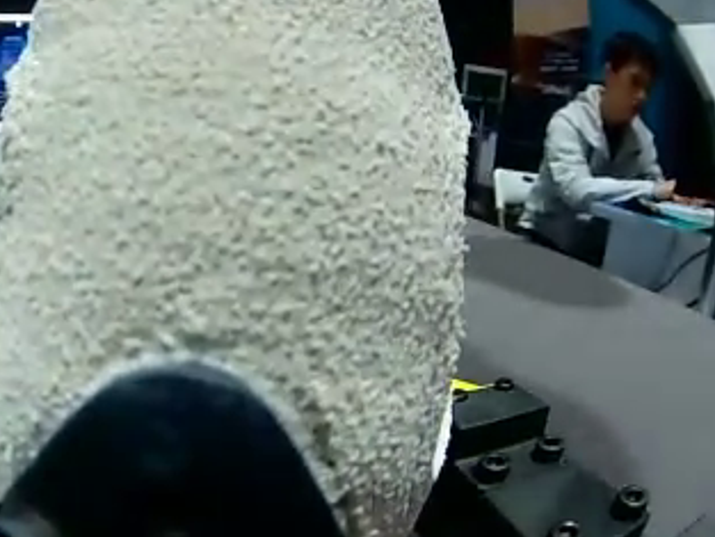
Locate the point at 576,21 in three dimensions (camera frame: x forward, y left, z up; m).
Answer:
(3.495, -2.053, 1.923)

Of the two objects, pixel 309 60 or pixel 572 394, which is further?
pixel 572 394

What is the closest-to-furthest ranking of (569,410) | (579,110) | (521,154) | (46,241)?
(46,241), (569,410), (579,110), (521,154)

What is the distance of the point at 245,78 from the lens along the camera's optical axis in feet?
0.15

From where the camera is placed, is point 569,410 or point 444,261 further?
point 569,410

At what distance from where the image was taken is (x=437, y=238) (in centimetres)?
5.8

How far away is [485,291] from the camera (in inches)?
12.34

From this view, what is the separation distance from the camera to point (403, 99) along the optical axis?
55 mm

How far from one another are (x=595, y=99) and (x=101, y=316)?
176.4cm

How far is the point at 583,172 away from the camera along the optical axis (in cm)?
138.3

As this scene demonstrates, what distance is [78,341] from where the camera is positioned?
0.138 ft

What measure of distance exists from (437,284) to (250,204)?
0.03 metres

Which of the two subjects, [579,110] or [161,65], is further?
[579,110]

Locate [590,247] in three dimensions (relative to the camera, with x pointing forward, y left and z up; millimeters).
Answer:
(1463, -777, 34)

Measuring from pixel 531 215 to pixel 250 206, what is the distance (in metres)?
1.73

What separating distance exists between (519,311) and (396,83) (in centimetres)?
25.2

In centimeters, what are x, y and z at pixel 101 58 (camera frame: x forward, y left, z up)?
(4.3, 2.7, 2.3)

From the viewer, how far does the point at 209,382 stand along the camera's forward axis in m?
0.04

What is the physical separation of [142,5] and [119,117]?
0.046 ft

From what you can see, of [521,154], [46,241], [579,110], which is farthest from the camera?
[521,154]

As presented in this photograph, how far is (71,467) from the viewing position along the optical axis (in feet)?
0.13

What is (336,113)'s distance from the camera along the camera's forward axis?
0.05 m

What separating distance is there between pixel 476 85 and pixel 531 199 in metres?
0.98
